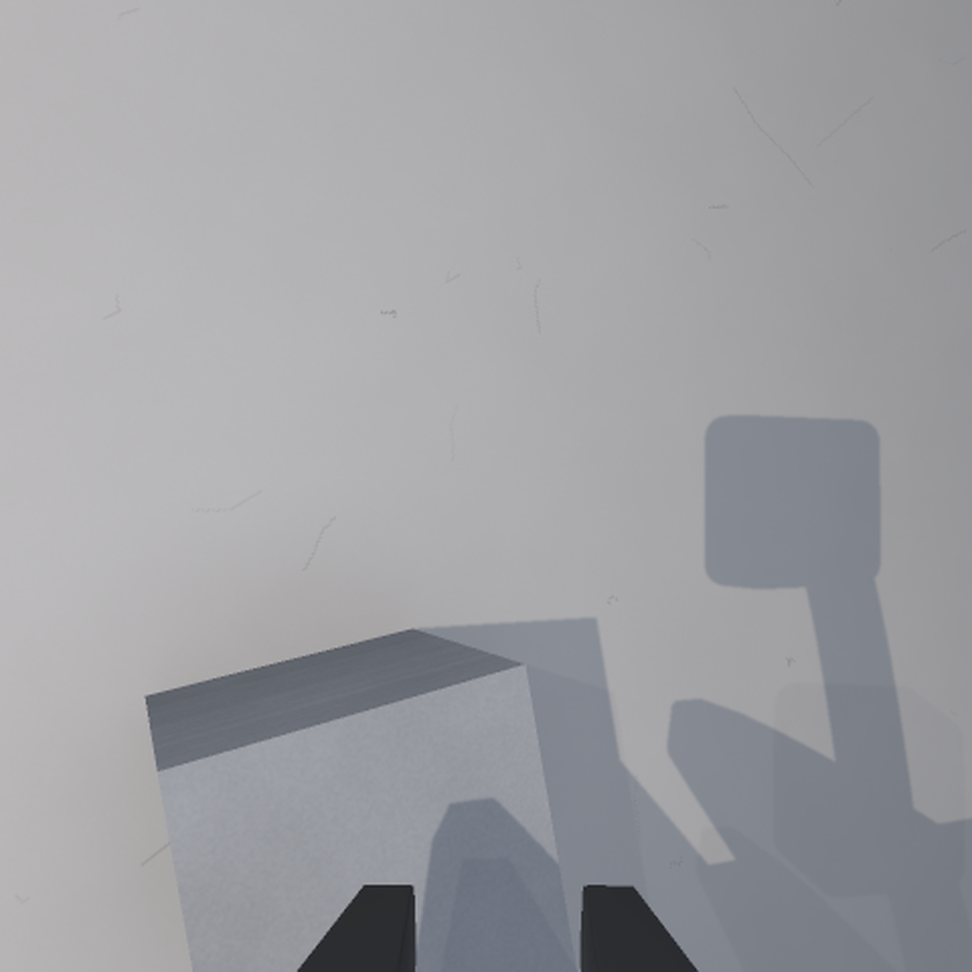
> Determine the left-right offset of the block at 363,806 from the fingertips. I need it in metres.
Left by 0.021 metres
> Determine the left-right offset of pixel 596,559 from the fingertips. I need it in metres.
Right by 0.025 metres
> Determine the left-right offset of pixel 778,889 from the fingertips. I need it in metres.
Right by 0.081 metres
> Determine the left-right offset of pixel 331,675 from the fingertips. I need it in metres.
Left by 0.033 metres
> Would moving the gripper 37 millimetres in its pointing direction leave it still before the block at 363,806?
Nope
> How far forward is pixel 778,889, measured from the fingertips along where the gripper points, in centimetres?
10.4 centimetres
